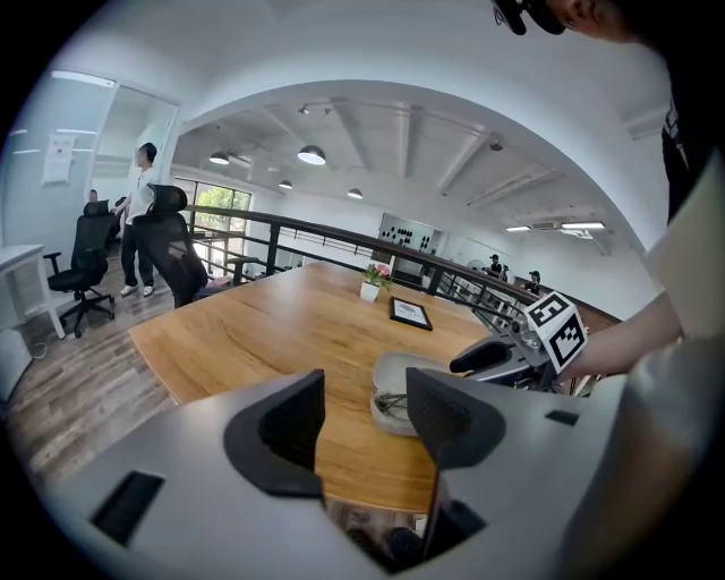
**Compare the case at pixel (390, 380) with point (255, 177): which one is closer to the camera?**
The case at pixel (390, 380)

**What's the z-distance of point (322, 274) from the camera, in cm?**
81.1 cm

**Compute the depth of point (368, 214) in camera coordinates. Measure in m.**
5.806 m

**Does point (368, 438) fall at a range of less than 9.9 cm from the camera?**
No

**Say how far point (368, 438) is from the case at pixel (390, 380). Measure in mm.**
104 mm

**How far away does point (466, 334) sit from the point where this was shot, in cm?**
59.5 cm

